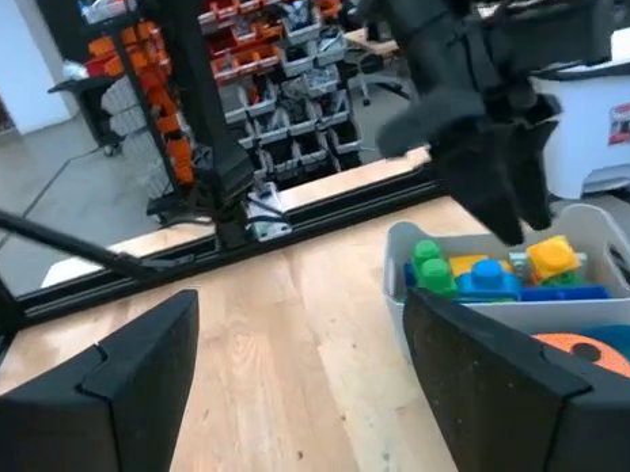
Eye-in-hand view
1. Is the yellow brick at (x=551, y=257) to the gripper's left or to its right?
Right
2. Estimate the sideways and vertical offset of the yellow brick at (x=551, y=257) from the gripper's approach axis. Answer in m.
0.250 m to the right and 0.101 m down
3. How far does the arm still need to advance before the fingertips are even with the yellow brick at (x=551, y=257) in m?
Roughly 0.256 m
